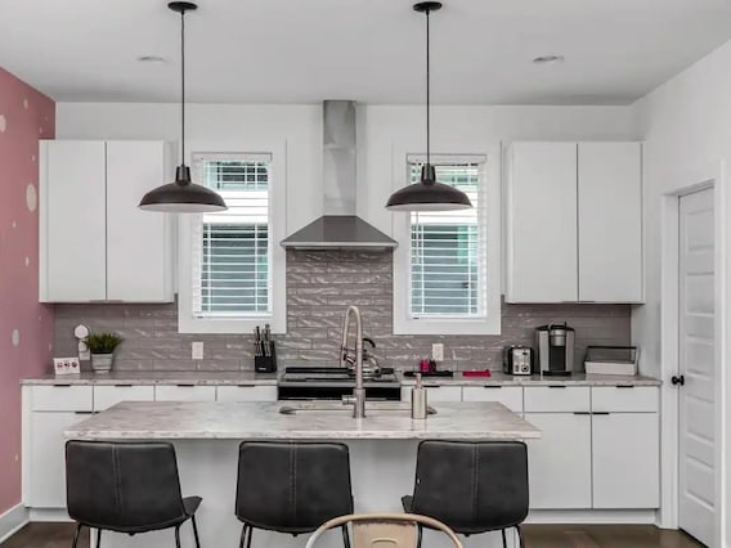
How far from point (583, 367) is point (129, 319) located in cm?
324

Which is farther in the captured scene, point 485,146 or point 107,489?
point 485,146

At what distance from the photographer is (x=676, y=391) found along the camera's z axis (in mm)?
4970

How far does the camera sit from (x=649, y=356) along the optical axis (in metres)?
5.25

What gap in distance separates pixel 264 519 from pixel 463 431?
863 millimetres

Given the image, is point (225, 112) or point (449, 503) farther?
point (225, 112)

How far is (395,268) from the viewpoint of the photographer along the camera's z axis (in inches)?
223

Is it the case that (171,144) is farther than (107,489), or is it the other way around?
(171,144)

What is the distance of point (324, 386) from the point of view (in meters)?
4.93

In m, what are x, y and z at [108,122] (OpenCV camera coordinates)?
(-1.81, -1.07, 5.60)

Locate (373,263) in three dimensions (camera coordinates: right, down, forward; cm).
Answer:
(6, -8, 566)

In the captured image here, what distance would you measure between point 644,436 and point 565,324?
36.8 inches

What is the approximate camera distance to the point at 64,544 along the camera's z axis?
4.56 metres

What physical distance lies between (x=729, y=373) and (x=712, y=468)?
2.45 ft

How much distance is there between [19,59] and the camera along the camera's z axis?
4514 mm

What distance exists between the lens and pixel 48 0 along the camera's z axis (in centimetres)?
354

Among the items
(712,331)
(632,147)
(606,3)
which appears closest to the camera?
(606,3)

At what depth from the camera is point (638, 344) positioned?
17.9ft

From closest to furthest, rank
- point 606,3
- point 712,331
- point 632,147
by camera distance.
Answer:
point 606,3, point 712,331, point 632,147

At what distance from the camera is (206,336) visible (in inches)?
221

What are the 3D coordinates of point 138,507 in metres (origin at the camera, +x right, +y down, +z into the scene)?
(-0.87, 0.90, 3.06)

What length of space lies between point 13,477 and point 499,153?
3.83 metres

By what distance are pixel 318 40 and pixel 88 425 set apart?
2.24m
